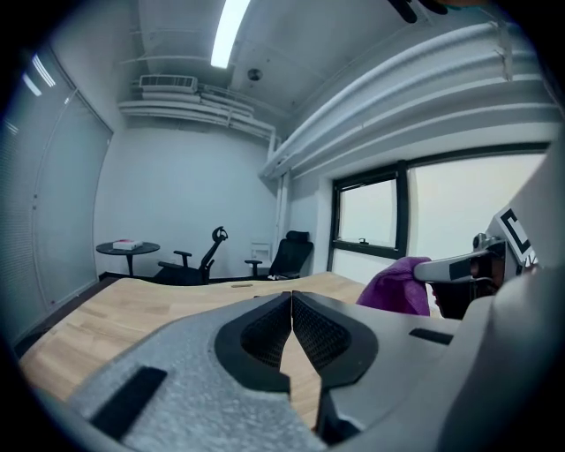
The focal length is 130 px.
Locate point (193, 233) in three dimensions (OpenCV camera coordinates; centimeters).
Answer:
(-143.0, 10.6, 180.4)

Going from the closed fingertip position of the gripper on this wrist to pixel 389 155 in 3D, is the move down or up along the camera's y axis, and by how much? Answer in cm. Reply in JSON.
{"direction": "up", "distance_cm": 69.9}

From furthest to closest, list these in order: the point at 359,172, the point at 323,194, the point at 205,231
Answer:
the point at 205,231 → the point at 323,194 → the point at 359,172

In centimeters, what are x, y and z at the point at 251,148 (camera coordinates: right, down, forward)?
(-66.5, -143.7, 221.8)

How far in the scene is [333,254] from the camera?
173.0 centimetres

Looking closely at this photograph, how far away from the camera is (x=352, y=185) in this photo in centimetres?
151.4

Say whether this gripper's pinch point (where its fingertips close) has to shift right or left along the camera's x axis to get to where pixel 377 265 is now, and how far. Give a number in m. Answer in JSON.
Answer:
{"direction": "right", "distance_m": 0.923}

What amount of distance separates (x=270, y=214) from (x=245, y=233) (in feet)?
1.88

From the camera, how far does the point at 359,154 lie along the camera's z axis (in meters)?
1.16

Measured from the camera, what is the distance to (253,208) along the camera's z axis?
2283mm

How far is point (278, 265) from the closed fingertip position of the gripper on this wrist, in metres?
1.65

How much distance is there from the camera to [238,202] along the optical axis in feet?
7.07

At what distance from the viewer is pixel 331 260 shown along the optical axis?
172.9cm

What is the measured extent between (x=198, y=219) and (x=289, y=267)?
1.54 metres

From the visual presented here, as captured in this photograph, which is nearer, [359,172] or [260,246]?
[359,172]

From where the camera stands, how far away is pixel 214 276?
1.99 m

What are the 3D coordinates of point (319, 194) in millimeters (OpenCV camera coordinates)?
(408, -410, 1664)

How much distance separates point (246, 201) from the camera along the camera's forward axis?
7.283 feet

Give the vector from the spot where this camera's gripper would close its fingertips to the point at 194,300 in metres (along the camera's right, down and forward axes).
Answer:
(-0.388, 0.251, 0.334)

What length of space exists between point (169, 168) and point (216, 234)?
1463 millimetres

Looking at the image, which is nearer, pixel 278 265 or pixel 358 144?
pixel 358 144

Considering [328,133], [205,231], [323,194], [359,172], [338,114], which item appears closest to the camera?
[338,114]

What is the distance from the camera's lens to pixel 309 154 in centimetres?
148.4

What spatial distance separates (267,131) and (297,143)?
44.33 inches

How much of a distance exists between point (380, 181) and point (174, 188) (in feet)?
8.93

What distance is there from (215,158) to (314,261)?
2.22 m

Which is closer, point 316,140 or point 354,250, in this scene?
point 316,140
